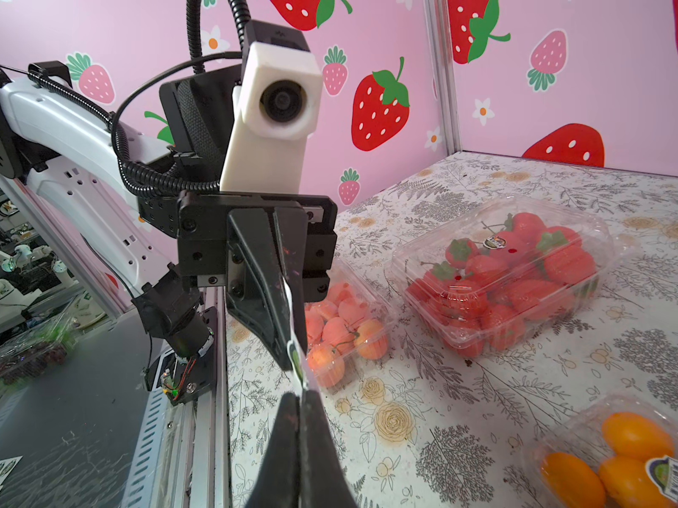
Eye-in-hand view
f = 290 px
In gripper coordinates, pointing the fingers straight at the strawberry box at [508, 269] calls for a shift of 0.23 m right and 0.07 m down.
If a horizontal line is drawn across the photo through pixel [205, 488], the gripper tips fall above it.
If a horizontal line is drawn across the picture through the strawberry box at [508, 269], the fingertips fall below it.
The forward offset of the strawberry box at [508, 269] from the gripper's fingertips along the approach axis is 0.21 m.
